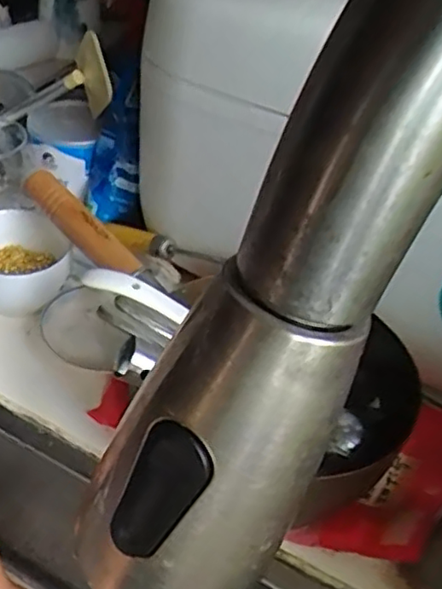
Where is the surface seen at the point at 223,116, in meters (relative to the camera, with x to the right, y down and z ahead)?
(-0.001, -0.122, 0.467)

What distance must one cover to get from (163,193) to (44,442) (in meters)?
0.23

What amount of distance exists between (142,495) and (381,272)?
67mm

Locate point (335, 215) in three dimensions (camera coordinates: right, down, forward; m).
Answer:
(0.017, -0.012, 0.105)

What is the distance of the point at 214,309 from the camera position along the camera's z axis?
0.412 ft

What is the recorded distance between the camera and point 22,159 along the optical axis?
0.56m

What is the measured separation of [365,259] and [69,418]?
1.258ft

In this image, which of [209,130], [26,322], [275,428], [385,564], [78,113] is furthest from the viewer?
[78,113]

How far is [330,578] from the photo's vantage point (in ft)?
1.31

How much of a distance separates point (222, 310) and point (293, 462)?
0.03 m

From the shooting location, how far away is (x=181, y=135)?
492 mm

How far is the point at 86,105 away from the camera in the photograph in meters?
0.63

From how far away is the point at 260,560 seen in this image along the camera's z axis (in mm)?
145

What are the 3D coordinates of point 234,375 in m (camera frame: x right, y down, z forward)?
(0.002, 0.016, 0.122)

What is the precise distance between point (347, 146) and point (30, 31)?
27.38 inches

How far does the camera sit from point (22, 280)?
48.9 cm

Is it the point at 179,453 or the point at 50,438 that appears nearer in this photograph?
the point at 179,453

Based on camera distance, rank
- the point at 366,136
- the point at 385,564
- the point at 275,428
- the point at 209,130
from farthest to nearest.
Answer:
1. the point at 209,130
2. the point at 385,564
3. the point at 275,428
4. the point at 366,136

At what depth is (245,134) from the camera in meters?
0.47

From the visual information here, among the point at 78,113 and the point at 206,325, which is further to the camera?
the point at 78,113

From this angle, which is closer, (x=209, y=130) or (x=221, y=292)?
(x=221, y=292)

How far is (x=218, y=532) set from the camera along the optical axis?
13.5 centimetres

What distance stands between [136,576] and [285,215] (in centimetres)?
9.2
